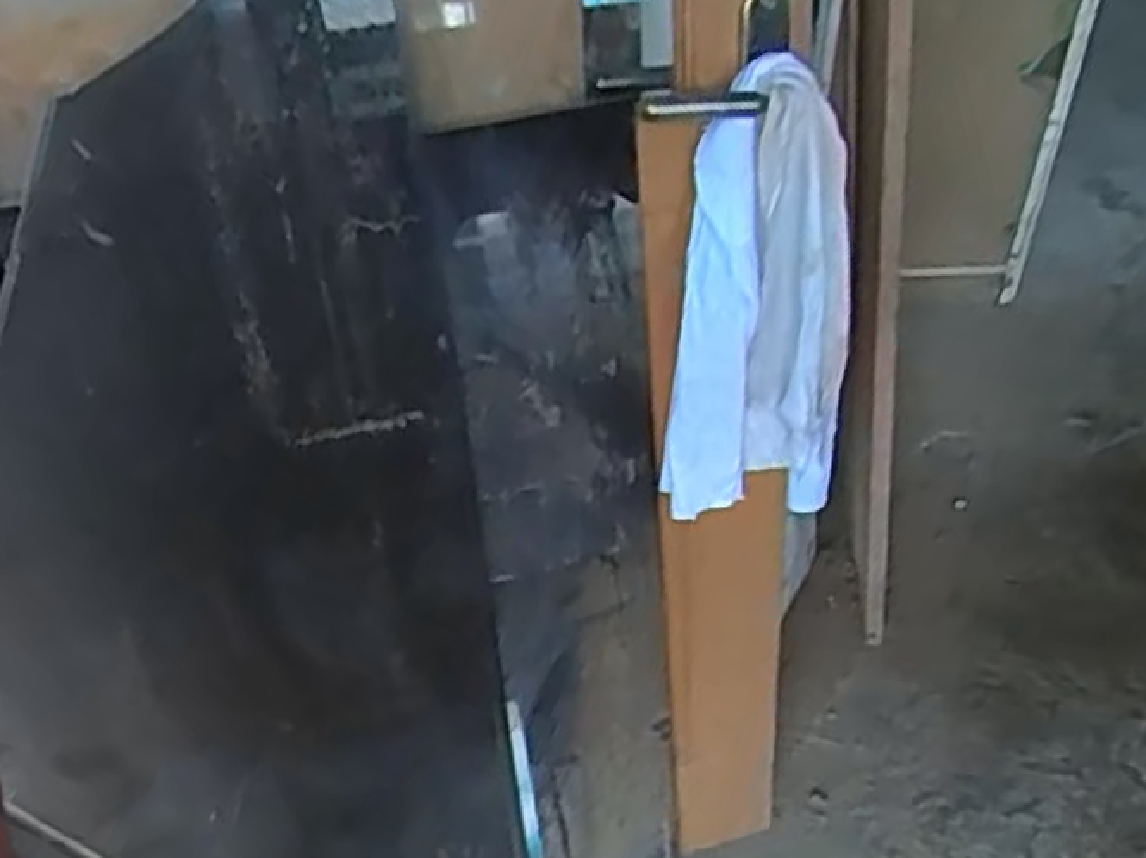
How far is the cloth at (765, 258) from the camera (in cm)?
100.8
